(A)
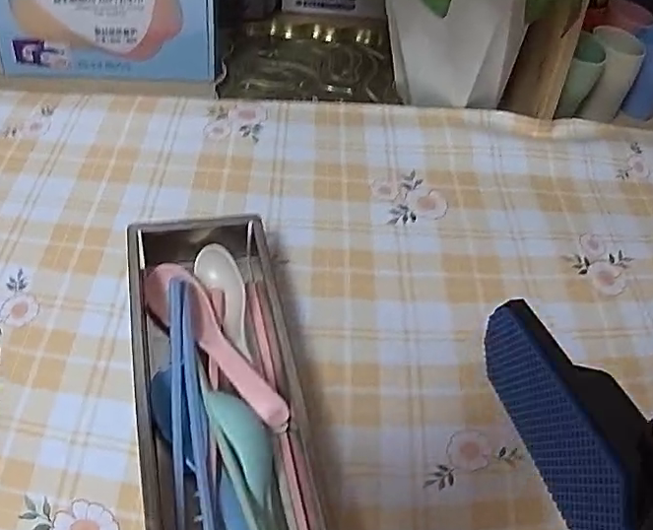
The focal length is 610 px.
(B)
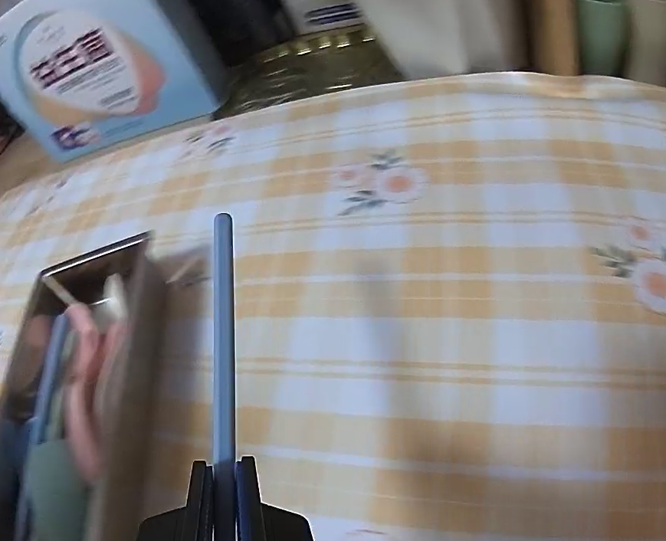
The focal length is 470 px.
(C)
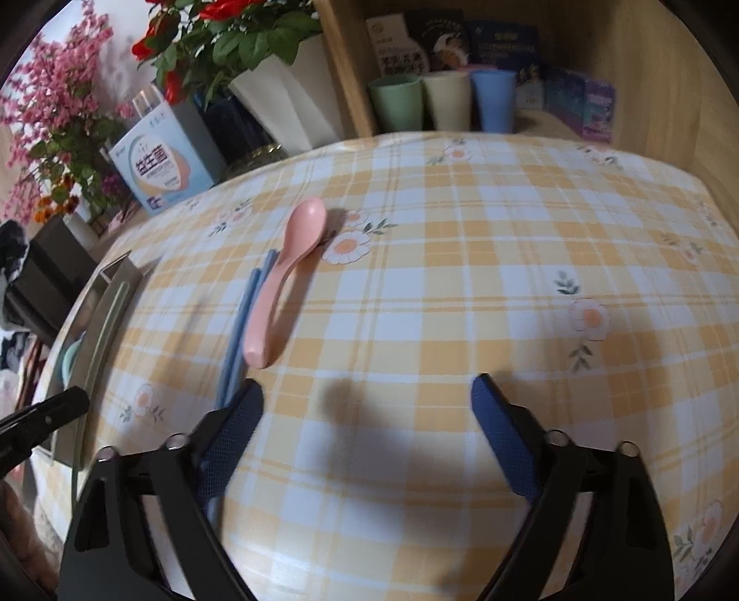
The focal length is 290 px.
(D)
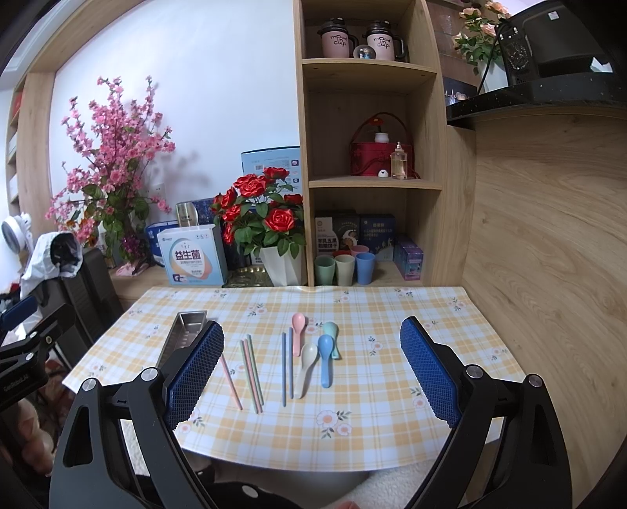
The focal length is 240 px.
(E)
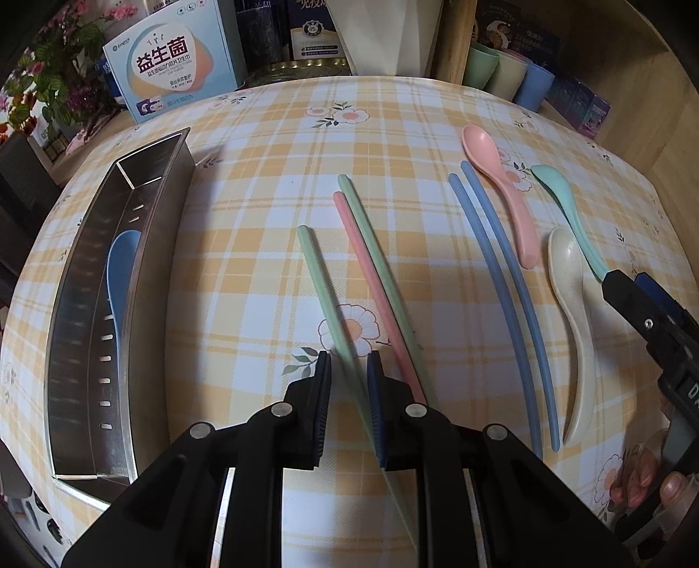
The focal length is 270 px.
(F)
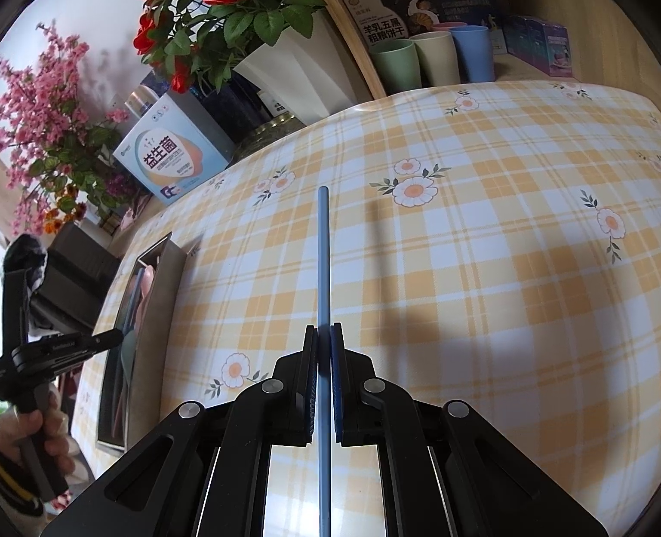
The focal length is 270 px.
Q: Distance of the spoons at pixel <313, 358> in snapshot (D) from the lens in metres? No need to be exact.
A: 0.52 metres.
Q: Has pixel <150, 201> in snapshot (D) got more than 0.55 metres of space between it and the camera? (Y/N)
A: Y.
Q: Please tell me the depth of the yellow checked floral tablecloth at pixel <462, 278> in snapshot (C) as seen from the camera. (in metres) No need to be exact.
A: 0.17 metres.
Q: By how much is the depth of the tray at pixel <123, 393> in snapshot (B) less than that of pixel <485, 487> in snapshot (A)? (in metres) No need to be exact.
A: 0.16 metres.
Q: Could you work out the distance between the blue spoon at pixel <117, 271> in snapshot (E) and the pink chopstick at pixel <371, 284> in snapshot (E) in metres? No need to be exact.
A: 0.18 metres.
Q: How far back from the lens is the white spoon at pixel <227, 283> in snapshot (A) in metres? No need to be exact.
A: 0.43 metres.
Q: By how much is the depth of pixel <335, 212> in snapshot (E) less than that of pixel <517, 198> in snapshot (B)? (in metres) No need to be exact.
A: 0.11 metres.
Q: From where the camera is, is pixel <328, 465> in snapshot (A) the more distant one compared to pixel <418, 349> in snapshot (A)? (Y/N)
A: N.
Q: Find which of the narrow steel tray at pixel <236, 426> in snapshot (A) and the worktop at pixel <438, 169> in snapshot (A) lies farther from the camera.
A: The worktop.
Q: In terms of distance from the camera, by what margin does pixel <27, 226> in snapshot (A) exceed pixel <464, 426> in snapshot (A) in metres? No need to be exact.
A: 0.07 metres.
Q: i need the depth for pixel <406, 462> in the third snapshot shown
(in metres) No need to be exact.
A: 0.12 metres.
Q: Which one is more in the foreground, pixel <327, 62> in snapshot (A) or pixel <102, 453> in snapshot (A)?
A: Pixel <102, 453> in snapshot (A).
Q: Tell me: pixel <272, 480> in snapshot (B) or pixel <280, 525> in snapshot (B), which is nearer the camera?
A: Pixel <280, 525> in snapshot (B).
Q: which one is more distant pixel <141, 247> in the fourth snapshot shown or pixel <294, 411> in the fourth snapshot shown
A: Pixel <141, 247> in the fourth snapshot shown.
